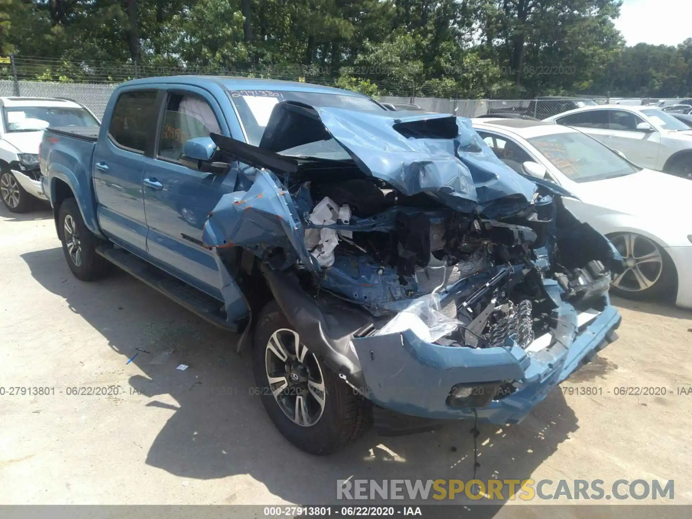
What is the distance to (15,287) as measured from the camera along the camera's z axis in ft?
18.6

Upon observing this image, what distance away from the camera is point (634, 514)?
270 cm

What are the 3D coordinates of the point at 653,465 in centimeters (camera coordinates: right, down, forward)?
(179, 120, 304)

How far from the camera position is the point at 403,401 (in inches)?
94.6

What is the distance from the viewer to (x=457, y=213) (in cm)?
303

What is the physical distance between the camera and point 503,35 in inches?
1240

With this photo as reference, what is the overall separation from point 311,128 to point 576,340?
2030 mm

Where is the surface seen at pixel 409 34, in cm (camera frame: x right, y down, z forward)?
(326, -1155, 2678)

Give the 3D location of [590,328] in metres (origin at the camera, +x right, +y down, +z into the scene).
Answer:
(1.49, 0.42, 3.19)

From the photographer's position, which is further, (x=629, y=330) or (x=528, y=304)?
(x=629, y=330)

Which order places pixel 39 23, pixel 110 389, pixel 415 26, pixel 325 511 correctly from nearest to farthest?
pixel 325 511 < pixel 110 389 < pixel 39 23 < pixel 415 26

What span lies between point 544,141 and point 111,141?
450 centimetres

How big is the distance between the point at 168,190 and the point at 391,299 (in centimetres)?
199

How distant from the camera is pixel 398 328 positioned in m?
2.49

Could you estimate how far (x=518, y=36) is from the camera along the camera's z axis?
101ft

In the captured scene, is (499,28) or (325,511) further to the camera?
(499,28)

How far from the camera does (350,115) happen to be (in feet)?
9.69

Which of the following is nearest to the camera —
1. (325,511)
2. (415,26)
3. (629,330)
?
(325,511)

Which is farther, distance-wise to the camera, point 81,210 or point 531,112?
point 531,112

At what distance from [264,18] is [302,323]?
86.0 feet

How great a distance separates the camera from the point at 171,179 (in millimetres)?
3797

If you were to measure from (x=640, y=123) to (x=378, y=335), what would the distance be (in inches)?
394

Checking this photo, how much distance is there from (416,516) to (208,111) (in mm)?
2892
